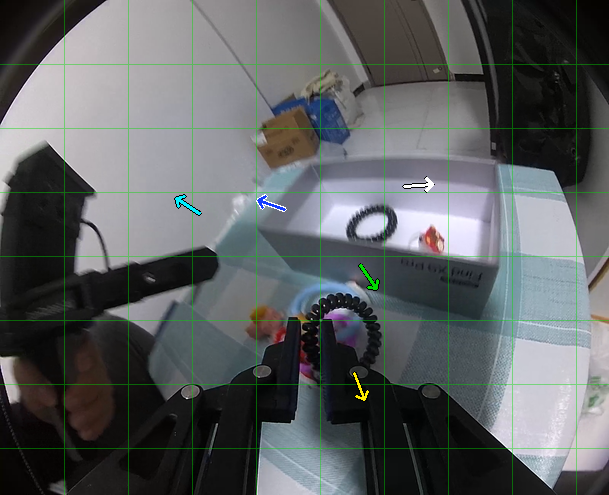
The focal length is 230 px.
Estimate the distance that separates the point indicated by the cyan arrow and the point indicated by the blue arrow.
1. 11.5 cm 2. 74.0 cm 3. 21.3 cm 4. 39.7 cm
2
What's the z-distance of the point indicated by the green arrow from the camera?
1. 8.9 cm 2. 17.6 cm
2
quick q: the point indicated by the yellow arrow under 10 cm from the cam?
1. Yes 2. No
1
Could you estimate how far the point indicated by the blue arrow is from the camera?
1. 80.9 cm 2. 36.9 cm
2
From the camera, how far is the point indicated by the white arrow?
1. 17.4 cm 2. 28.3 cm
1
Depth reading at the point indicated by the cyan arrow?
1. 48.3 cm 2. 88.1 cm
2
